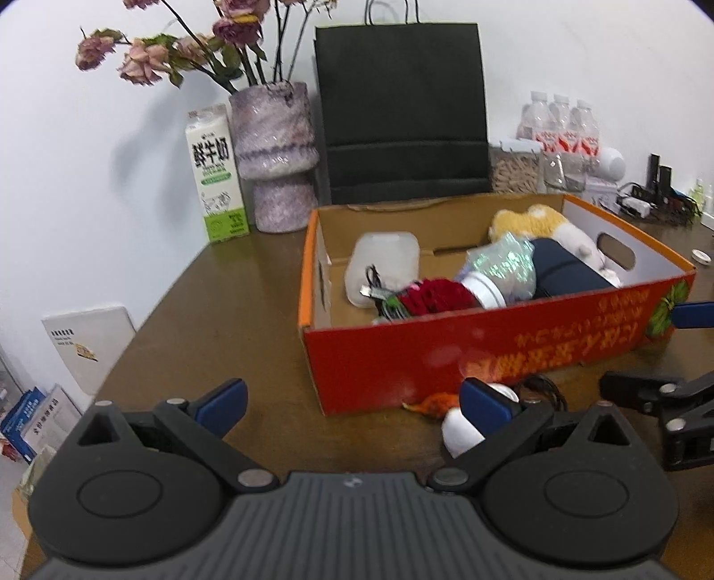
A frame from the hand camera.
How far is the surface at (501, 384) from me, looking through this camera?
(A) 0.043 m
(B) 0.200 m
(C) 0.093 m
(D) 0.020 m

(B) 0.200 m

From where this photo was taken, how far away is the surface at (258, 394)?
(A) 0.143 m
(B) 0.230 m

(B) 0.230 m

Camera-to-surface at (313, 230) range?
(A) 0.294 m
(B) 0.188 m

(A) 0.294 m

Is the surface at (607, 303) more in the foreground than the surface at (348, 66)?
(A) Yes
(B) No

(A) Yes

